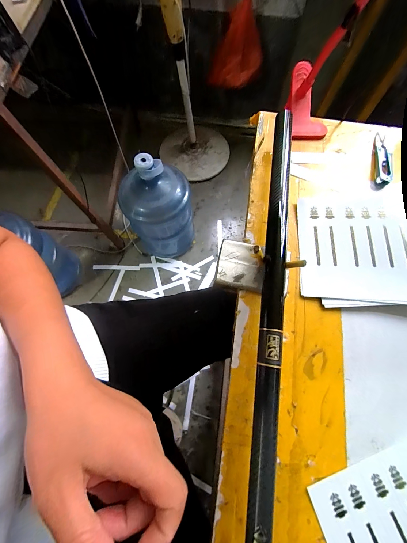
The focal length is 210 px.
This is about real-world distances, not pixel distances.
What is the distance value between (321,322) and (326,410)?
0.274 feet

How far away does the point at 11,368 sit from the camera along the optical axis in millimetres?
198

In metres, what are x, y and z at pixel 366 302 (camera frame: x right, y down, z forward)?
(0.176, 0.033, 0.231)

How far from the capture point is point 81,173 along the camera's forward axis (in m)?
1.189

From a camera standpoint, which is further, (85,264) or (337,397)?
(85,264)

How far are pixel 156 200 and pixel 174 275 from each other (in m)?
0.391

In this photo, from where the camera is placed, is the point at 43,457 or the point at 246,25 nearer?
the point at 43,457

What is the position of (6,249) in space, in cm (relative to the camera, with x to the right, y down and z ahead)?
(-22.6, -2.6, 24.5)

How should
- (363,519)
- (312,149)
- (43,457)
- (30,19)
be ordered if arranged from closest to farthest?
(43,457) < (363,519) < (312,149) < (30,19)

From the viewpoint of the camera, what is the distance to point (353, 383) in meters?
0.213

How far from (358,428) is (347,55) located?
1.285 meters

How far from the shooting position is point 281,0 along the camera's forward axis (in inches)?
31.84

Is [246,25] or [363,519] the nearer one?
[363,519]

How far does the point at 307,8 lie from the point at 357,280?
3.985ft

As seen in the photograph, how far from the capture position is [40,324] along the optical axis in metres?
0.196

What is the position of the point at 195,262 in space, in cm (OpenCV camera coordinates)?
(-3.7, -4.1, 101.3)

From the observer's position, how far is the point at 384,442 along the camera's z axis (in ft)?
0.648

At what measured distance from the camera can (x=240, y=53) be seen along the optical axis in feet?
2.988

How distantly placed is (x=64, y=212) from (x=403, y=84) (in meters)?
1.743

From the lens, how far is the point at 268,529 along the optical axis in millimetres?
151

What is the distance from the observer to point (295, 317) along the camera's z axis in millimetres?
235

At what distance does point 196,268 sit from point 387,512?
2.880 ft

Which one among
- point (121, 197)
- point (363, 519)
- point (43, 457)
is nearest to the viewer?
point (43, 457)
